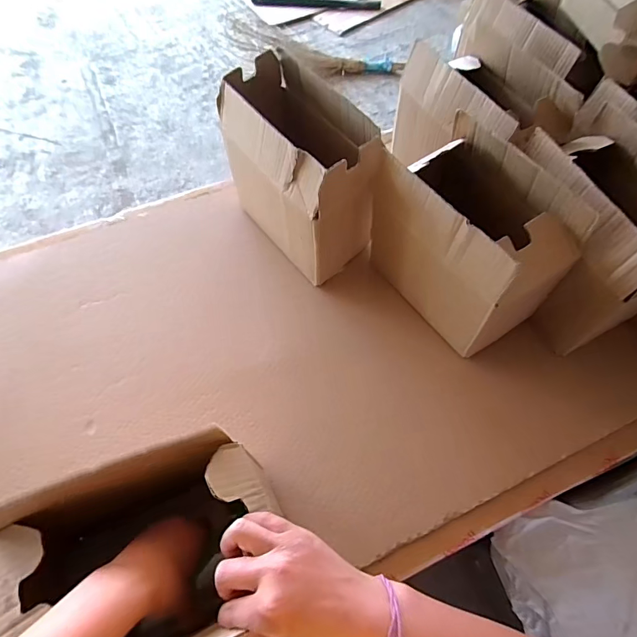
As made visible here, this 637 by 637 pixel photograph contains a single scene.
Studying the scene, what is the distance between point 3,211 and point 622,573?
2.287 meters

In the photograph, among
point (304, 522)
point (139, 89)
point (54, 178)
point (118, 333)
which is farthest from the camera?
point (139, 89)

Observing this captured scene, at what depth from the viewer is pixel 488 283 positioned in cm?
45.0

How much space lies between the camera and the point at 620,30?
50.6 cm

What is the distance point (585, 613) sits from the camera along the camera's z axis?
0.708 m

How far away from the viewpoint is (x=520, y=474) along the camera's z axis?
52.4 centimetres

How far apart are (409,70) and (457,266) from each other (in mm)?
346

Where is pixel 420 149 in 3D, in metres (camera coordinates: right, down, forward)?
(0.167, -0.275, 0.671)

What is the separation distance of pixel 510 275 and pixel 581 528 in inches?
24.31

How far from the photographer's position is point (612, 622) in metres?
0.702

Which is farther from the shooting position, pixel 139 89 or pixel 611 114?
pixel 139 89

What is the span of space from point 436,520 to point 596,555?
1.556 feet

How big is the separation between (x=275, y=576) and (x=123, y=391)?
40.7 centimetres

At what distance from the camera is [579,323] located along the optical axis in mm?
533

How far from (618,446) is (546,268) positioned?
263 mm

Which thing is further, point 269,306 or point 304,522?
point 269,306

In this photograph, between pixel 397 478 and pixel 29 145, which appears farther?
pixel 29 145

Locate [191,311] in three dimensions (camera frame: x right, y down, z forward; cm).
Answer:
(-19.9, -1.1, 64.8)

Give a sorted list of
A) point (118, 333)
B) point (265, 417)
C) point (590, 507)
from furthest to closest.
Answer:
point (590, 507) > point (118, 333) > point (265, 417)

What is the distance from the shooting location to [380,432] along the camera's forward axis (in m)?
0.549

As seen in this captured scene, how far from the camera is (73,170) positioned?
73.23 inches

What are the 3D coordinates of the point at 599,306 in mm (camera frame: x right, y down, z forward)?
(342, -14, 495)

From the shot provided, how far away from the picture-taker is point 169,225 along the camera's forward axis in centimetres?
73.2
